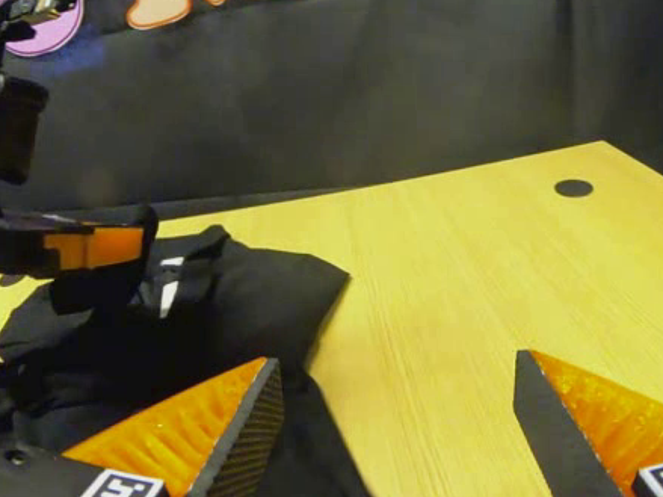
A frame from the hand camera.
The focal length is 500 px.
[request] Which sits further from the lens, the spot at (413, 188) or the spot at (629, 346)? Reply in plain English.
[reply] It's the spot at (413, 188).
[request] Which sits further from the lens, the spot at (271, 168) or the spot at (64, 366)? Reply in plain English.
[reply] It's the spot at (271, 168).
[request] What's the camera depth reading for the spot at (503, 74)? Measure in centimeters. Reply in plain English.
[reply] Roughly 74.4 cm from the viewpoint.
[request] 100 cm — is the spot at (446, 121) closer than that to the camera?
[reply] yes
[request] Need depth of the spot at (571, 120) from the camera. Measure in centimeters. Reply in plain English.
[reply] It's 77.5 cm away.
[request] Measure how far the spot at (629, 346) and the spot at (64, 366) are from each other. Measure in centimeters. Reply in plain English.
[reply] About 49.6 cm, straight-line.
